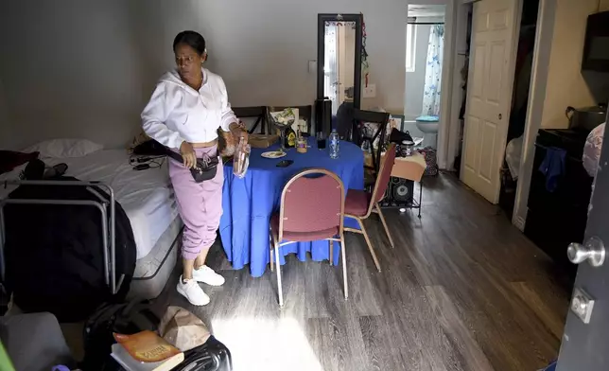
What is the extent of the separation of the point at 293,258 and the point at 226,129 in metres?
1.07

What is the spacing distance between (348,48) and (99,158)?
2683 millimetres

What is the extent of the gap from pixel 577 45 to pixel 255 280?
277 centimetres

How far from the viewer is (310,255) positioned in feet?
10.2

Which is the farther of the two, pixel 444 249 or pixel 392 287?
pixel 444 249

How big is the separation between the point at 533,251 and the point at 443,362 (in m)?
1.56

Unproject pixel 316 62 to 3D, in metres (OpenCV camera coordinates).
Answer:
(0.12, -1.28, 4.57)

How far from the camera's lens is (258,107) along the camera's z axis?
14.8 ft

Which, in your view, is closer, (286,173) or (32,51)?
(286,173)

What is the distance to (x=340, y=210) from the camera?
2.51m

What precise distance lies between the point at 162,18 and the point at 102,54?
0.65 m

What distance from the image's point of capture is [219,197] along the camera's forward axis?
252cm

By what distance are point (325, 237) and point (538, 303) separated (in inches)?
50.5

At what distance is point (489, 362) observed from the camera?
2.04 m

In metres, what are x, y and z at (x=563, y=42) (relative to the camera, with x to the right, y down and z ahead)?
(1.82, -1.01, 3.07)

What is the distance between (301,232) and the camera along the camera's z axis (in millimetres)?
2525

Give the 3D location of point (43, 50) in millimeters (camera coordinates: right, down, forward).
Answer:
(-2355, -1218, 3947)

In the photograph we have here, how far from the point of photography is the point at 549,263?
299 centimetres

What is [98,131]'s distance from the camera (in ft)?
13.9

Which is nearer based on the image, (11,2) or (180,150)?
(180,150)

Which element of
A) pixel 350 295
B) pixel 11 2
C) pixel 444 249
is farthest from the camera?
pixel 11 2

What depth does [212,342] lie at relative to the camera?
1839mm

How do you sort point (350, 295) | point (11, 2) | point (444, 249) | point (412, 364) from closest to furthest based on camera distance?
point (412, 364) → point (350, 295) → point (444, 249) → point (11, 2)
